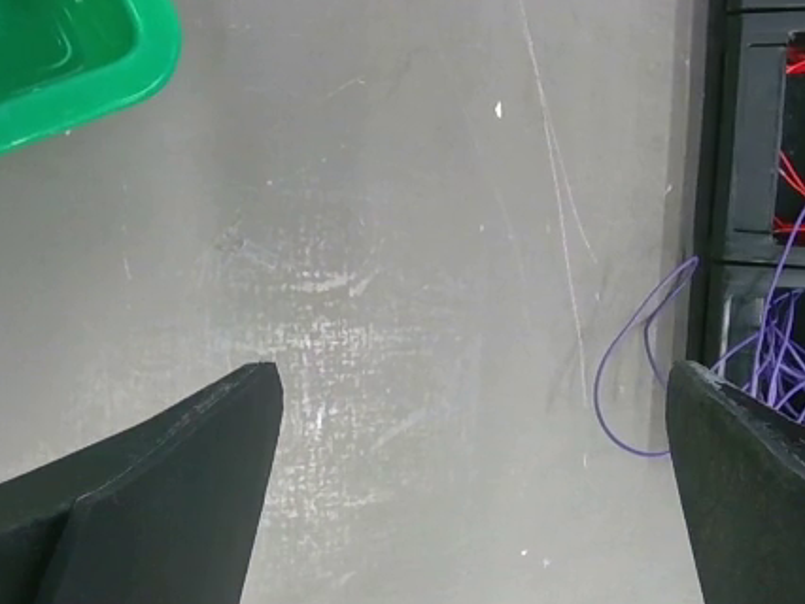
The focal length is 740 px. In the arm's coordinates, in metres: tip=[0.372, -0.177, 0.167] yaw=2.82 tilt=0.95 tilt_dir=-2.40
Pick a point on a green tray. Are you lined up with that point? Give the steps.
Green tray: at (19, 21)
Where the gripper would land if lowered vertically: (247, 313)
Gap right in the picture ~ -0.070 m
Gap up in the picture ~ 0.095 m
Picture right, in the arm's axes = (cos(yaw), sin(yaw)) = (cos(2.82), sin(2.82)) = (-0.949, 0.316)
Picture up, in the arm's axes = (-sin(yaw), cos(yaw)) = (-0.316, -0.949)
Move = gap right * picture right + gap up * picture up = -0.070 * (-0.949, 0.316) + 0.095 * (-0.316, -0.949) = (0.036, -0.112) m
New position = tip + move = (0.372, -0.177) + (0.036, -0.112) = (0.408, -0.289) m
Length of the move = sqrt(0.036**2 + (-0.112)**2) = 0.118 m
Lined up (within 0.02 m)? 0.118 >= 0.02, so no
